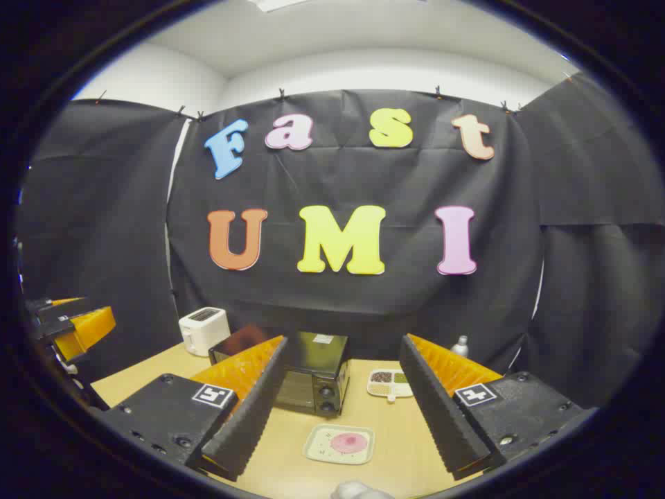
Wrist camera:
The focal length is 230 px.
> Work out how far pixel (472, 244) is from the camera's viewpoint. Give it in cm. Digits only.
72
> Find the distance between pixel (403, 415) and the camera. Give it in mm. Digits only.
418
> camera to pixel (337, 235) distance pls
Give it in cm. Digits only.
85
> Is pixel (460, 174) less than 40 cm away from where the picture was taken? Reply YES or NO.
NO
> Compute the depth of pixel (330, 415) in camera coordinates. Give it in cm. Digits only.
43
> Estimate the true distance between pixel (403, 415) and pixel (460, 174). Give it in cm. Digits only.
99
